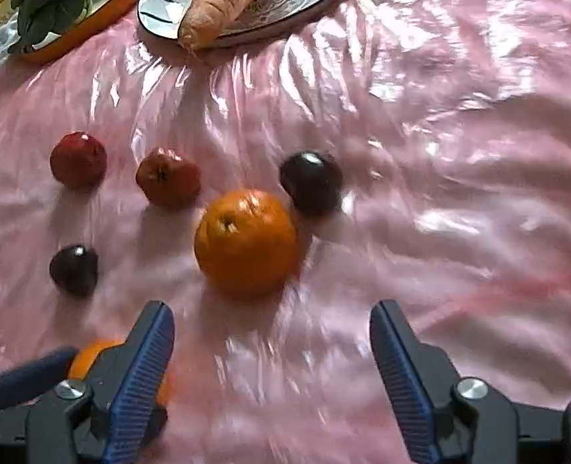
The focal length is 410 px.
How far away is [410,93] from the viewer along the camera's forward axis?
19.7cm

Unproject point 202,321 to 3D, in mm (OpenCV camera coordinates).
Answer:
(-37, 41, 182)

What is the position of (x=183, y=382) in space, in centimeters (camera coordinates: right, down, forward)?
(-4.4, 6.6, 16.8)

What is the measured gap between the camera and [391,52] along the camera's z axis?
8.40 inches

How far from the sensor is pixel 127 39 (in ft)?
0.97

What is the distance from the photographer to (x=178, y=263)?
0.20m

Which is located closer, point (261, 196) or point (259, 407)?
point (259, 407)

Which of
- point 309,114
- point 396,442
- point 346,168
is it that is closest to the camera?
point 396,442

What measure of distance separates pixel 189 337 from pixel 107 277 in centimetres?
6.1

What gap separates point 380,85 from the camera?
8.06 inches

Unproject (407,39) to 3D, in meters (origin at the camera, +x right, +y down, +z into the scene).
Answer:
(0.073, -0.111, 0.215)

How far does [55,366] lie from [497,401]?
0.583 ft

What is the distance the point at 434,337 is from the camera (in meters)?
0.15

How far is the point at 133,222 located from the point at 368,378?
5.76 inches

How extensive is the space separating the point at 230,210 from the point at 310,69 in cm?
10.8

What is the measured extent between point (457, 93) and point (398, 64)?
3.8 cm

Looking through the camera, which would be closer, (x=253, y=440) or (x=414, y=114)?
(x=253, y=440)

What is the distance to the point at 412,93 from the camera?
19.7cm

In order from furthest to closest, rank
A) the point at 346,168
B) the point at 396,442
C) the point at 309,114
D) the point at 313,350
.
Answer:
1. the point at 309,114
2. the point at 346,168
3. the point at 313,350
4. the point at 396,442

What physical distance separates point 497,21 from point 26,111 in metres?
0.35

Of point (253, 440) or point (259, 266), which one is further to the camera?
point (259, 266)

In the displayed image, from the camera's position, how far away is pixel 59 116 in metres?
0.26

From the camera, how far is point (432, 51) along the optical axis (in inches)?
8.07
